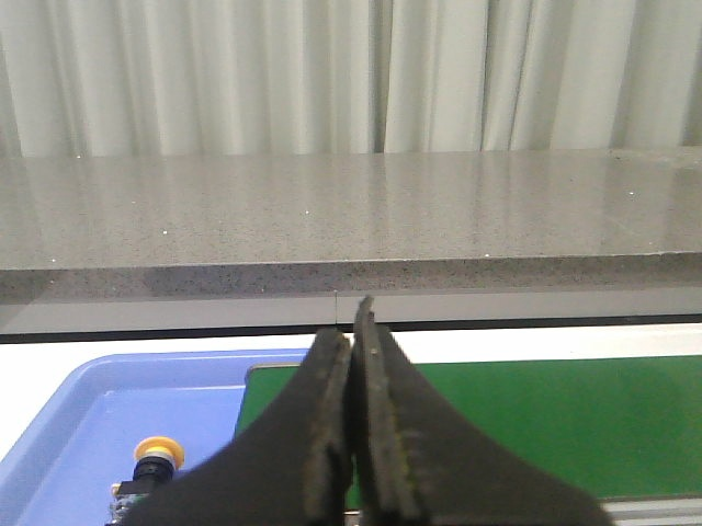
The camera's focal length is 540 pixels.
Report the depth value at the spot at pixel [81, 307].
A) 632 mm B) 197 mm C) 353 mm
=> A
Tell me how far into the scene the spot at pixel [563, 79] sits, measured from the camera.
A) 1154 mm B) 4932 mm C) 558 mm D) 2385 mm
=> A
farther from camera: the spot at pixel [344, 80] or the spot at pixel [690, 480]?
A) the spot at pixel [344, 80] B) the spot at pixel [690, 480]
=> A
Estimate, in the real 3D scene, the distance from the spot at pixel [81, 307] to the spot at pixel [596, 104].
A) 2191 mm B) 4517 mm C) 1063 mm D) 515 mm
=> C
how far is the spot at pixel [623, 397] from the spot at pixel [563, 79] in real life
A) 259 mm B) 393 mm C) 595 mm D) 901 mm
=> D
